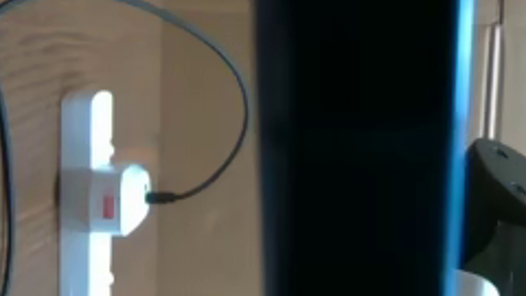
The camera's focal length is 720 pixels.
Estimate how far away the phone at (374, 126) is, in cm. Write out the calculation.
Actual size ~ 1.4 cm
Opposite edges: (259, 126), (459, 126)
Size in the image = 459 - 259 = 200 px
Distance = focal length * actual size / size in the image = 720 * 1.4 / 200 = 5.0 cm
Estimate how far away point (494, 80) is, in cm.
96.6
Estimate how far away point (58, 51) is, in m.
0.524
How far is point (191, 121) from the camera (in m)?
0.944
